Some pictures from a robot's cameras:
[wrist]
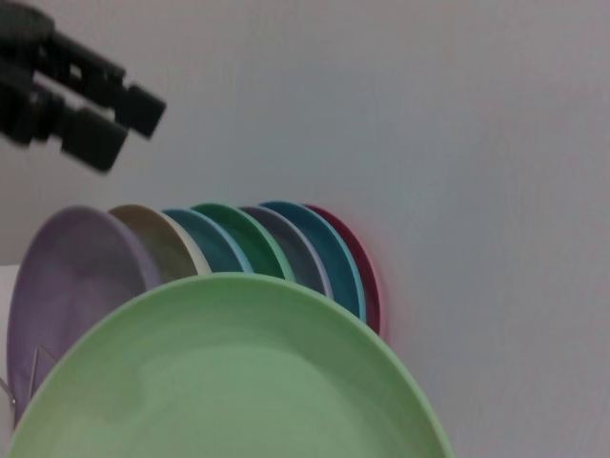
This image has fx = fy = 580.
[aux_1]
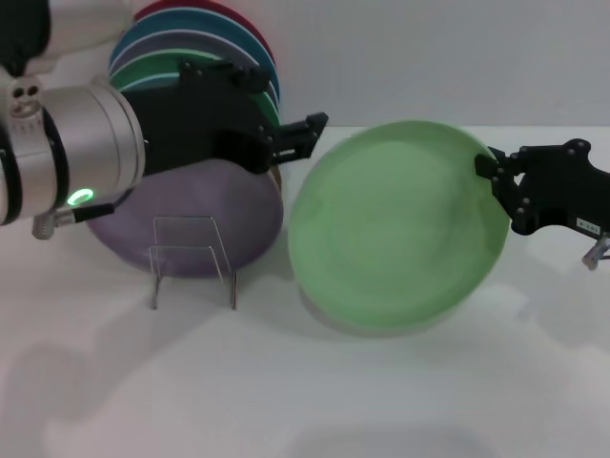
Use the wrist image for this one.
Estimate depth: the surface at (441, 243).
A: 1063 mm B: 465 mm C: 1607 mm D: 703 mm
B
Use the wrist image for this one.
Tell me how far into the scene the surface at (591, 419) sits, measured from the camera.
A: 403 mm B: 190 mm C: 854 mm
A
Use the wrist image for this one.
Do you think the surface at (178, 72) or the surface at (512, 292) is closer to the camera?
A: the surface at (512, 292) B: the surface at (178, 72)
A
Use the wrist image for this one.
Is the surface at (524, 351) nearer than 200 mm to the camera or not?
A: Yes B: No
B
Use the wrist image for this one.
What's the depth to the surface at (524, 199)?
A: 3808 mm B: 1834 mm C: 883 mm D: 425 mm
D
